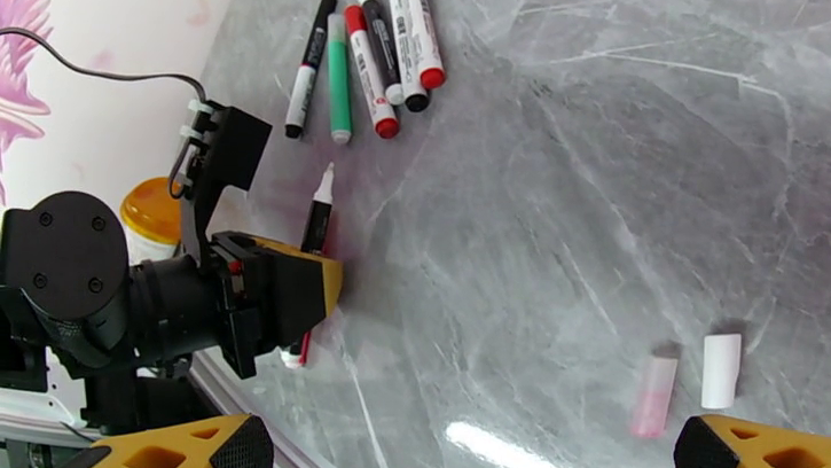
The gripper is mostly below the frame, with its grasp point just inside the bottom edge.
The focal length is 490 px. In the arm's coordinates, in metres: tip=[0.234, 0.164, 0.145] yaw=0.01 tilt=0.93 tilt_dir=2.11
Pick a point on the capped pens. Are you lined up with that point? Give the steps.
Capped pens: pixel (369, 54)
Where the gripper would land, going straight down: (645, 390)
Offset right in the picture ≈ -0.178 m
Offset up in the picture ≈ 0.233 m
Picture right, in the arm's axes = (cos(yaw), sin(yaw)) = (cos(0.01), sin(0.01)) = (1.000, 0.010)
Picture up, in the arm's axes = (-sin(yaw), cos(yaw)) = (-0.010, 1.000)
Move = offset right × picture right + offset up × picture up = -0.178 × (1.000, 0.010) + 0.233 × (-0.010, 1.000) = (-0.180, 0.231) m
New position = tip + move = (0.234, 0.164) + (-0.180, 0.231) = (0.054, 0.395) m
Length of the move = √((-0.180)² + 0.231²) = 0.293 m
Lined up (within 0.02 m)? 0.293 ≥ 0.02, so no
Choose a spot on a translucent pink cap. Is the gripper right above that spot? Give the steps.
Translucent pink cap: pixel (656, 396)
Where the gripper would land, going straight down: (645, 390)
Offset right in the picture ≈ 0.004 m
Offset up in the picture ≈ -0.002 m
Picture right, in the arm's axes = (cos(yaw), sin(yaw)) = (cos(0.01), sin(0.01)) = (1.000, 0.010)
Picture up, in the arm's axes = (-sin(yaw), cos(yaw)) = (-0.010, 1.000)
Move = offset right × picture right + offset up × picture up = 0.004 × (1.000, 0.010) + (-0.002) × (-0.010, 1.000) = (0.004, -0.002) m
New position = tip + move = (0.234, 0.164) + (0.004, -0.002) = (0.238, 0.162) m
Length of the move = √(0.004² + (-0.002)²) = 0.004 m
Lined up (within 0.02 m)? 0.004 < 0.02, so yes
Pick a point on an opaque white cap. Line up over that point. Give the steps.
Opaque white cap: pixel (722, 369)
Where the gripper would land, going straight down: (645, 390)
Offset right in the picture ≈ 0.035 m
Offset up in the picture ≈ 0.007 m
Picture right, in the arm's axes = (cos(yaw), sin(yaw)) = (cos(0.01), sin(0.01)) = (1.000, 0.010)
Picture up, in the arm's axes = (-sin(yaw), cos(yaw)) = (-0.010, 1.000)
Move = offset right × picture right + offset up × picture up = 0.035 × (1.000, 0.010) + 0.007 × (-0.010, 1.000) = (0.035, 0.007) m
New position = tip + move = (0.234, 0.164) + (0.035, 0.007) = (0.269, 0.171) m
Length of the move = √(0.035² + 0.007²) = 0.036 m
Lined up before the move (within 0.02 m)? 0.036 ≥ 0.02, so no
